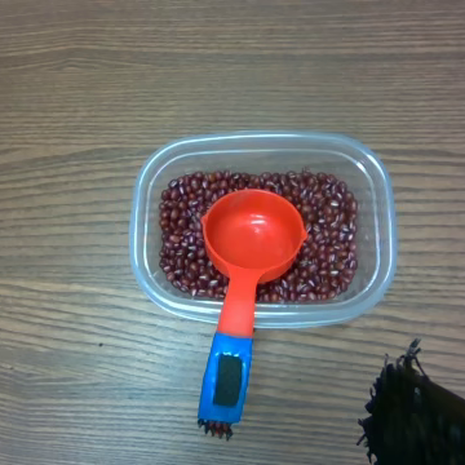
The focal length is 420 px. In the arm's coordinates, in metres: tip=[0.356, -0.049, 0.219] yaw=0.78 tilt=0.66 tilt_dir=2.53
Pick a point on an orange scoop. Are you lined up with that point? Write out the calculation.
Orange scoop: pixel (252, 221)
Where the gripper would land if it went straight down: (210, 350)
Gap right in the picture ≈ 0.028 m
Gap up in the picture ≈ 0.085 m
Picture right, in the arm's axes = (cos(yaw), sin(yaw)) = (cos(0.78), sin(0.78)) = (0.711, 0.703)
Picture up, in the arm's axes = (-sin(yaw), cos(yaw)) = (-0.703, 0.711)
Move = gap right × picture right + gap up × picture up = 0.028 × (0.711, 0.703) + 0.085 × (-0.703, 0.711) = (-0.040, 0.080) m
Goal = tip + move = (0.356, -0.049) + (-0.040, 0.080) = (0.316, 0.031) m
Length of the move = √((-0.040)² + 0.080²) = 0.089 m
Lined up (within 0.02 m)? 0.089 ≥ 0.02, so no
